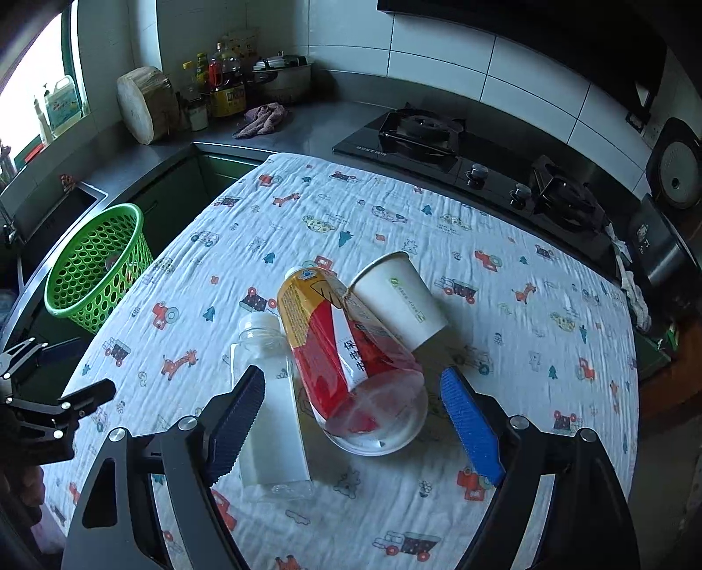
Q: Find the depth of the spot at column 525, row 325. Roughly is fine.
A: 11 inches
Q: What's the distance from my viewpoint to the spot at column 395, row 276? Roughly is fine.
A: 9 inches
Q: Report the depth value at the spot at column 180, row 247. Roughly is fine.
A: 13 inches
